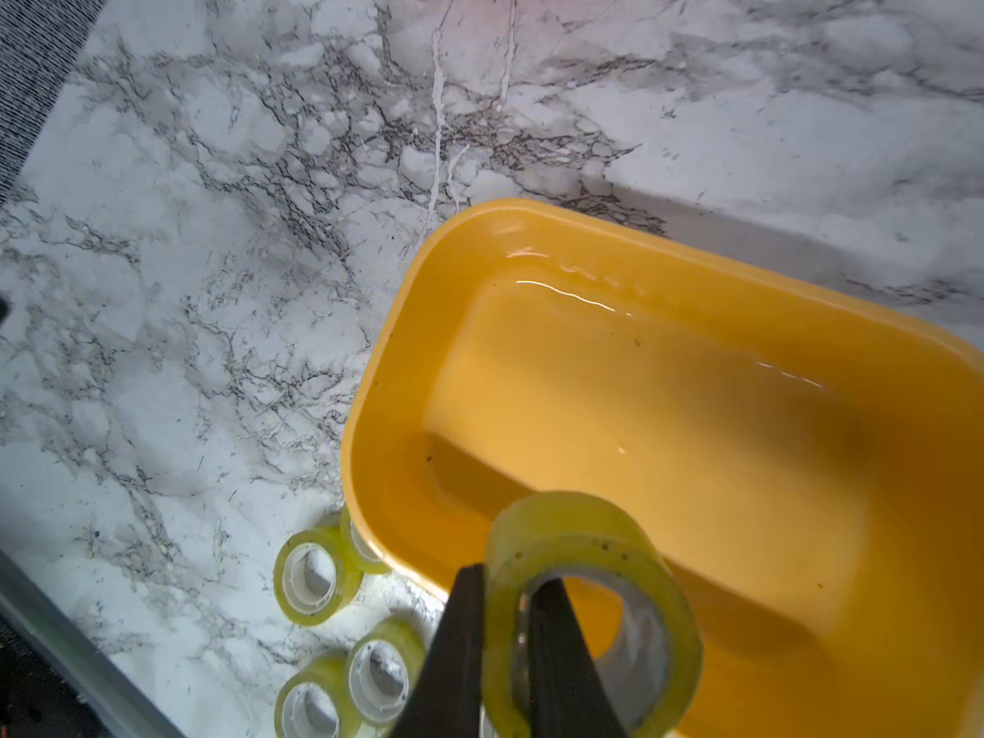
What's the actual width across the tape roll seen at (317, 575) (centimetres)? Approx. 5.1 centimetres
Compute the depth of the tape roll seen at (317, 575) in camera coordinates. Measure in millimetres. Approx. 256 millimetres
